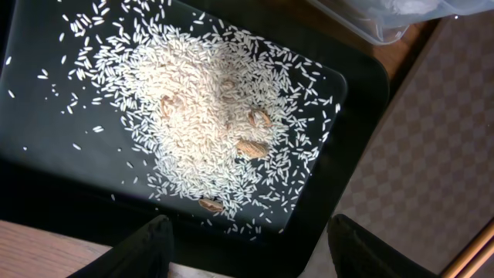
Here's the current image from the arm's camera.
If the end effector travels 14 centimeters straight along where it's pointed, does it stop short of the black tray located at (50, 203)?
No
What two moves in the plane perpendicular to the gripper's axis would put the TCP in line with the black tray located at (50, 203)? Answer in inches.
Move 5.7 inches left and 2.0 inches down.
